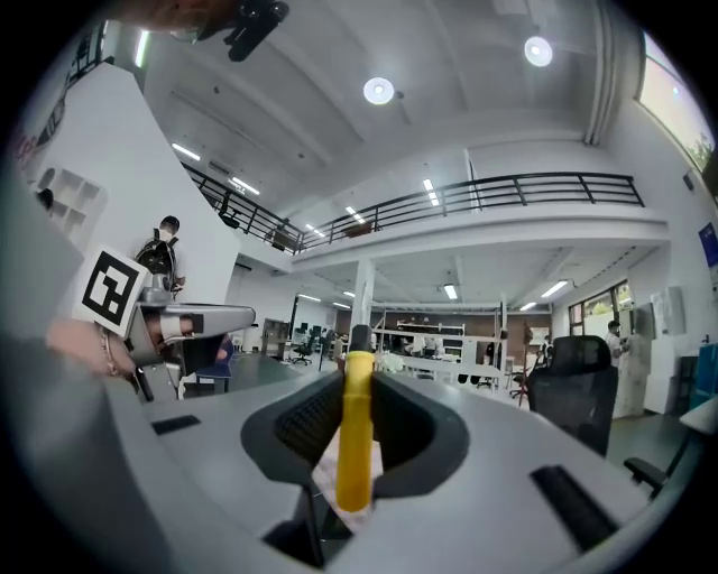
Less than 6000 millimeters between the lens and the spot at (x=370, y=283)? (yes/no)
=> Yes
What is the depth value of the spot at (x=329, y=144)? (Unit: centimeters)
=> 429
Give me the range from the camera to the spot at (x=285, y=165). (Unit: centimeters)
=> 502
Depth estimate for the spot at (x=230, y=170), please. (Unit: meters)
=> 4.81
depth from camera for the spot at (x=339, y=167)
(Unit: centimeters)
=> 471
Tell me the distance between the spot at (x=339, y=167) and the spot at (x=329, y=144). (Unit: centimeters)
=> 83
